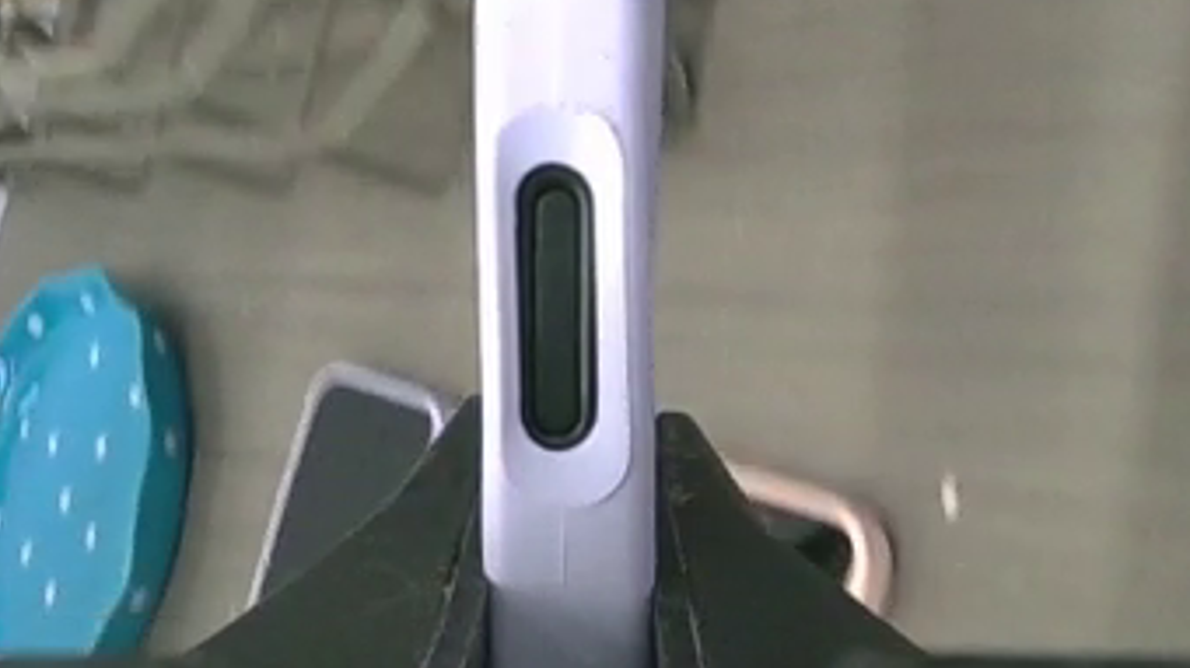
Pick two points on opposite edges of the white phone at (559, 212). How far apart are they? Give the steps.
Actual size ≈ 1.2 cm
Endpoints: (477, 211), (652, 214)
Apparent size = √((652 − 477)² + (214 − 211)²) = 175 px
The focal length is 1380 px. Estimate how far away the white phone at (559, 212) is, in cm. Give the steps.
Distance = focal length × actual size / apparent size = 1380 × 1.2 / 175 = 9.5 cm
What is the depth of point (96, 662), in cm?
3.5
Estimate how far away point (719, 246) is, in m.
0.360
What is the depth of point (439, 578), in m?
0.094
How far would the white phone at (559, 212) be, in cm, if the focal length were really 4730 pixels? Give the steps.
Distance = focal length × actual size / apparent size = 4730 × 1.2 / 175 = 32.4 cm
